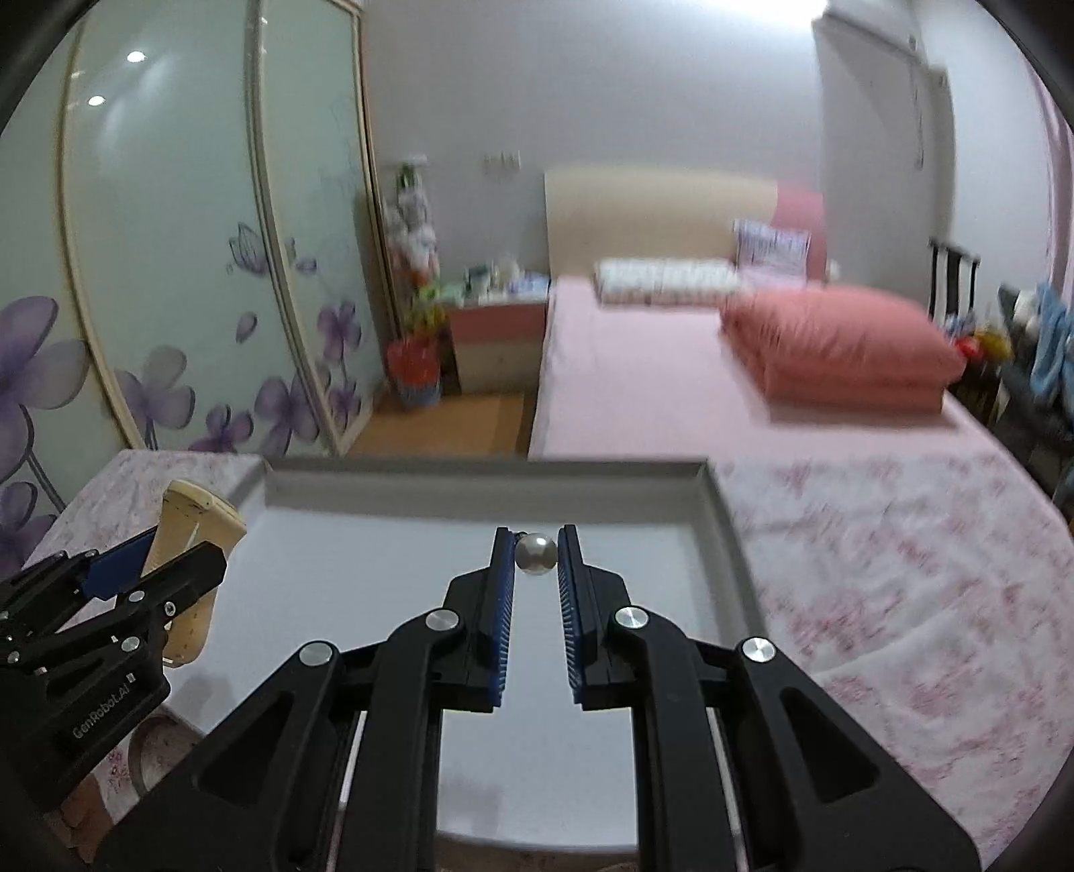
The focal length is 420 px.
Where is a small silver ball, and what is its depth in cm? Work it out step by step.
Location: (535, 552)
Opposite edges: (536, 533), (536, 574)
Apparent size = 574 - 533 = 41 px
Physical size ≈ 1.3 cm
Distance from the camera = focal length × physical size / apparent size = 420 × 1.3 / 41 = 13.3 cm
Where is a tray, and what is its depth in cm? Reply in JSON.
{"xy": [348, 549], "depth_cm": 23.6}
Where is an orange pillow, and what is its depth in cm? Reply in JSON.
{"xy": [844, 334], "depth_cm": 79.3}
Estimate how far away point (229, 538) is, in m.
0.132
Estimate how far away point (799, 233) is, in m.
1.600
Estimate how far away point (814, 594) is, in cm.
17.8
